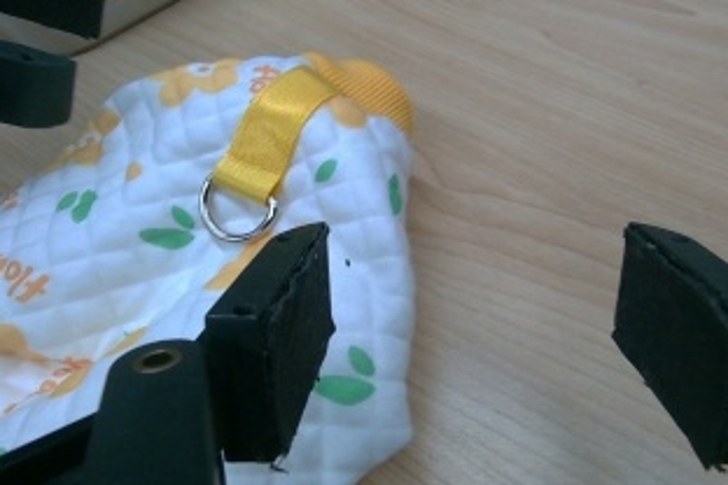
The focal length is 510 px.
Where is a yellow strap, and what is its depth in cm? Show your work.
Position in the image: (250, 169)
Opposite edges: (234, 190), (311, 70)
Size in pixels = √((311 - 234)² + (190 - 70)²) = 143 px
Physical size ≈ 4.3 cm
Distance = focal length · physical size / size in pixels = 510 · 4.3 / 143 = 15.3 cm
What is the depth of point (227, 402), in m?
0.069
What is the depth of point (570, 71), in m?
0.231
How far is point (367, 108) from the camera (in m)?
0.162
